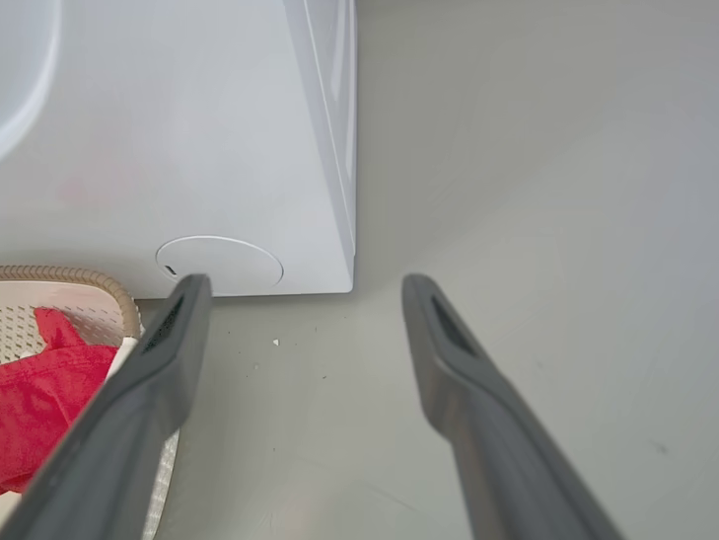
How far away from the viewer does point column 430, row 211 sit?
about 55.0 centimetres
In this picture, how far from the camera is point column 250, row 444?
about 43.8 centimetres
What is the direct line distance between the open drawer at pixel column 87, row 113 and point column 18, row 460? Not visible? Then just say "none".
none
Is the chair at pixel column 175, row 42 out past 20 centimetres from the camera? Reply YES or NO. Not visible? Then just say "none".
none
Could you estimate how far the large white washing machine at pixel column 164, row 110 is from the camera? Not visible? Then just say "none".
about 26.8 centimetres
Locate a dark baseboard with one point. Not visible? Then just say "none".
none
